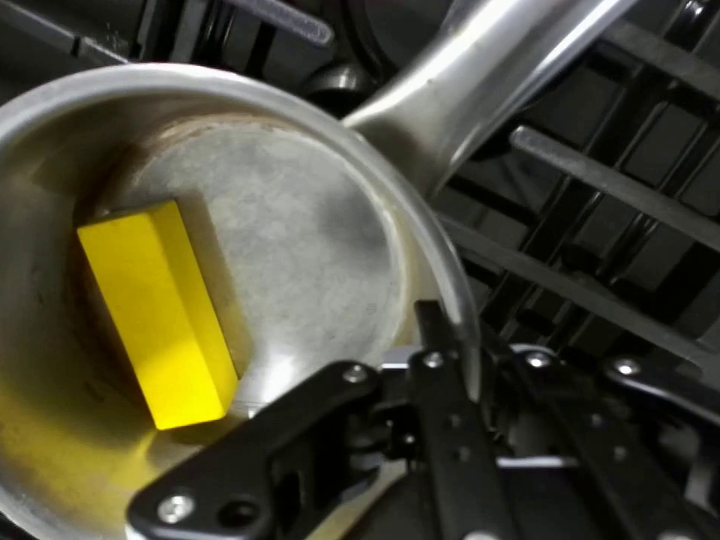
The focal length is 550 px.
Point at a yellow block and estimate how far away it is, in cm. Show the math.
Location: (157, 314)
Edges: (125, 214), (200, 423)
Apparent size = √((200 − 125)² + (423 − 214)²) = 222 px
Actual size ≈ 8.4 cm
Distance = focal length × actual size / apparent size = 550 × 8.4 / 222 = 20.8 cm
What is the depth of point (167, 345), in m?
0.207
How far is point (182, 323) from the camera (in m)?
0.204
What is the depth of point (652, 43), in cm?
21.3
